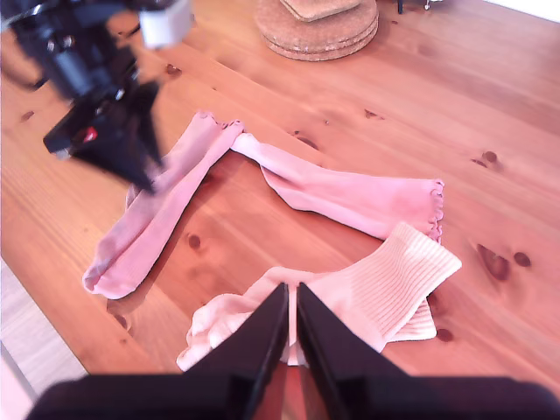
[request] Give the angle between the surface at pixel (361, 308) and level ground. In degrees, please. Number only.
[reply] 23
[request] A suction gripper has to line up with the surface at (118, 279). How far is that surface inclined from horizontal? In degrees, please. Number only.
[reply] 18
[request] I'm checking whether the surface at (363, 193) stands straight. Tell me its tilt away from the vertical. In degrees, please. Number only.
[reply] 82
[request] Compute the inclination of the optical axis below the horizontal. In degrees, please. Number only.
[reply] 54
